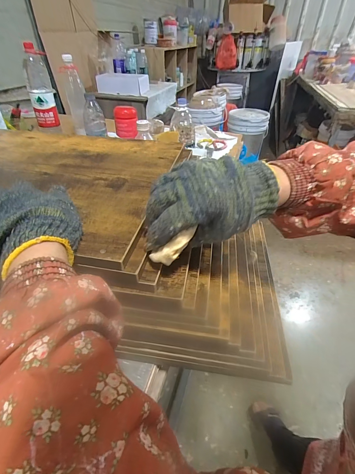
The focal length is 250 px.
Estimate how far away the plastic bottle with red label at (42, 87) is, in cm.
100.1
